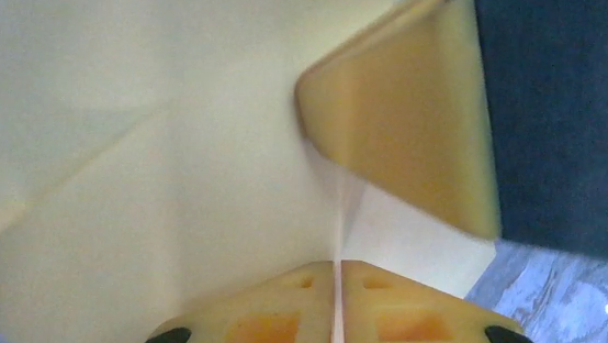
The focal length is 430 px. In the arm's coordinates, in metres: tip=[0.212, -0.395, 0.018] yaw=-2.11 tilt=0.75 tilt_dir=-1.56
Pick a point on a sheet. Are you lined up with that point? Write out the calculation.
Sheet: at (171, 23)
Where the gripper would land if it went straight down: (327, 280)
Error right in the picture ≈ -0.033 m
Error up in the picture ≈ 0.053 m
Picture right, in the arm's axes = (cos(yaw), sin(yaw)) = (cos(-2.11), sin(-2.11)) = (-0.513, -0.858)
Picture up, in the arm's axes = (-sin(yaw), cos(yaw)) = (0.858, -0.513)
Move = error right × picture right + error up × picture up = -0.033 × (-0.513, -0.858) + 0.053 × (0.858, -0.513) = (0.062, 0.001) m
Goal = tip + move = (0.212, -0.395) + (0.062, 0.001) = (0.274, -0.394) m
Length of the move = √(0.062² + 0.001²) = 0.062 m
Lined up (within 0.02 m)? 0.062 ≥ 0.02, so no
